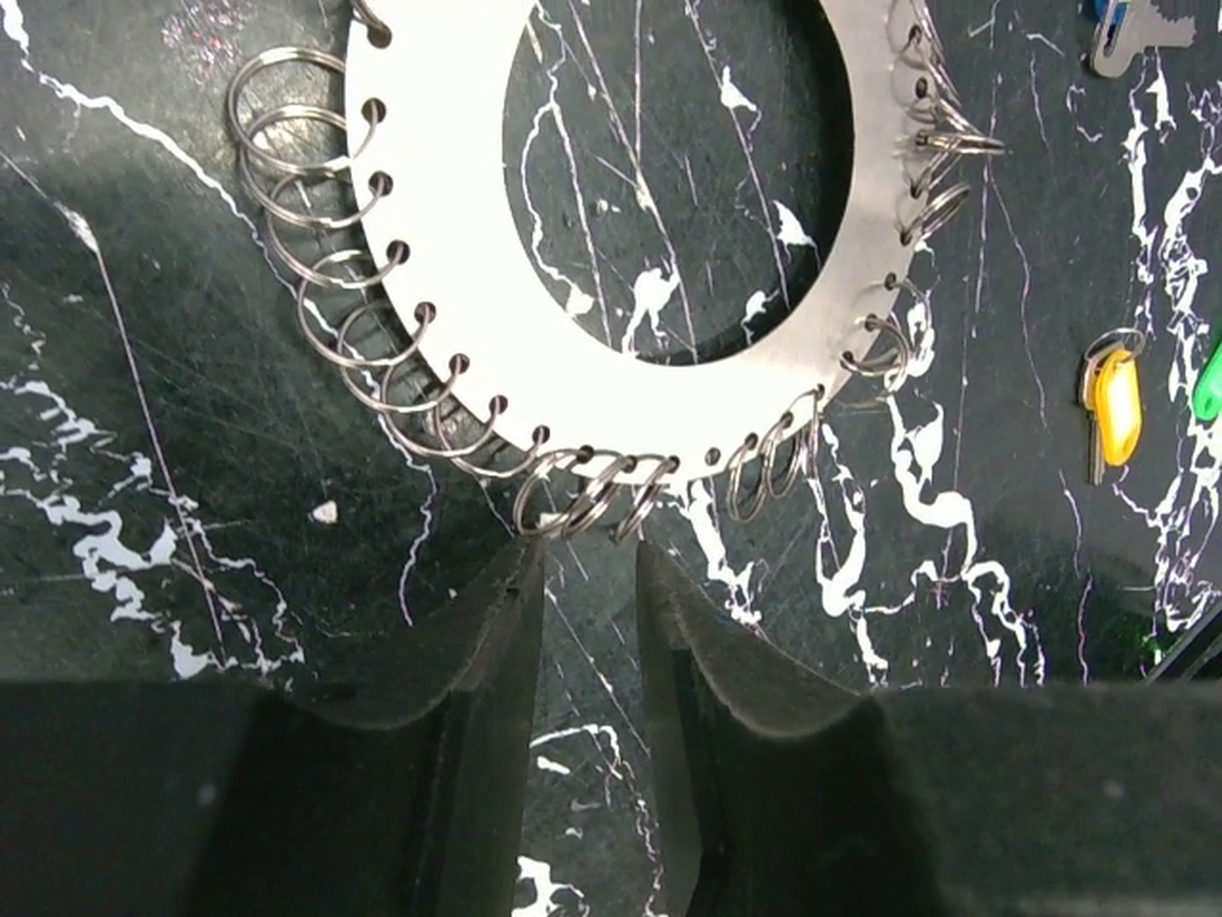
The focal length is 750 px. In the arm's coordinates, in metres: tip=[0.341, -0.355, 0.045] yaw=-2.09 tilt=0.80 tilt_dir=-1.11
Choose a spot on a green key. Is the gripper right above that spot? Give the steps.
Green key: at (1207, 400)
Spot straight below the gripper: (540, 526)
Offset right in the image ≈ 0.292 m
Offset up in the image ≈ 0.009 m
Image right, in the arm's axes = (cos(yaw), sin(yaw)) = (cos(-2.09), sin(-2.09)) = (-0.496, -0.868)
Image up, in the arm's axes = (-sin(yaw), cos(yaw)) = (0.868, -0.496)
Move = offset right × image right + offset up × image up = 0.292 × (-0.496, -0.868) + 0.009 × (0.868, -0.496) = (-0.137, -0.258) m
New position = tip + move = (0.341, -0.355) + (-0.137, -0.258) = (0.204, -0.613) m
Length of the move = √((-0.137)² + (-0.258)²) = 0.292 m
Lined up (within 0.02 m)? 0.292 ≥ 0.02, so no
